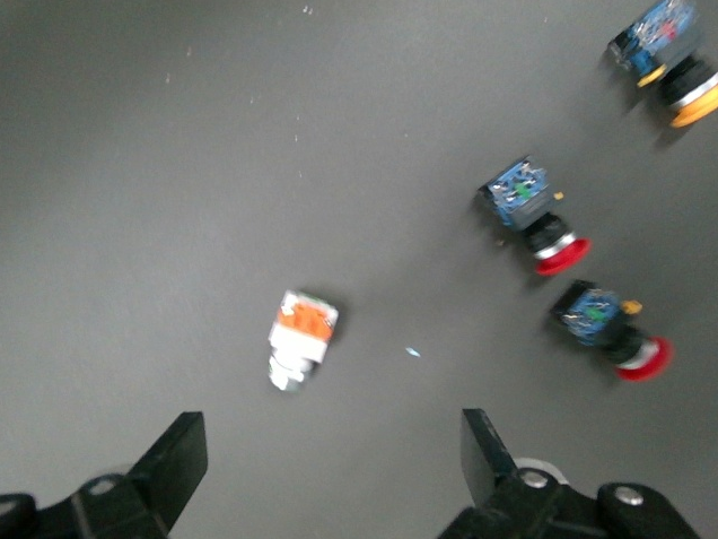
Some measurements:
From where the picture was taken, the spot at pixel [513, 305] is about 0.324 meters away.
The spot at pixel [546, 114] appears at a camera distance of 0.308 meters.
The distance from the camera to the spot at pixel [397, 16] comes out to 0.299 meters.
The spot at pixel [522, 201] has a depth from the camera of 0.285 meters.
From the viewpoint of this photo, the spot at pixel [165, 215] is 0.313 meters away.
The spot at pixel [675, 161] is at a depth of 0.312 meters.
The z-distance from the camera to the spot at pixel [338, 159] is 0.310 meters.
